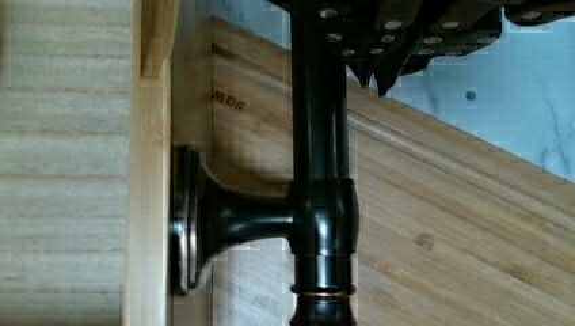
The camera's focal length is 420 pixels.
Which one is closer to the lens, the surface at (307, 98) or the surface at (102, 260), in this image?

The surface at (307, 98)

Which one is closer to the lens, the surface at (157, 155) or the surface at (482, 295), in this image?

The surface at (157, 155)

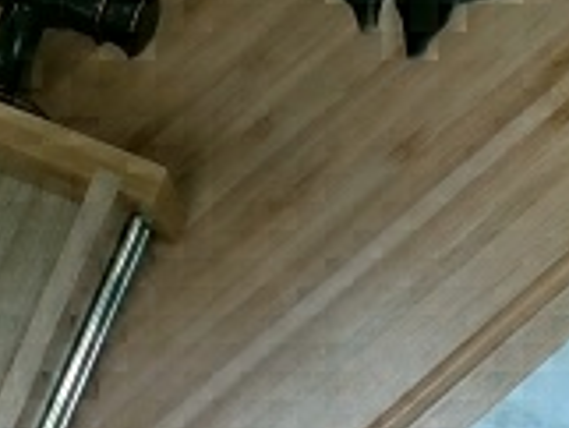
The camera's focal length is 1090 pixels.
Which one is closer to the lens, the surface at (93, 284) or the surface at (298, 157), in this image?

The surface at (93, 284)

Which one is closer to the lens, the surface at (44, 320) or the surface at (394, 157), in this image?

The surface at (44, 320)

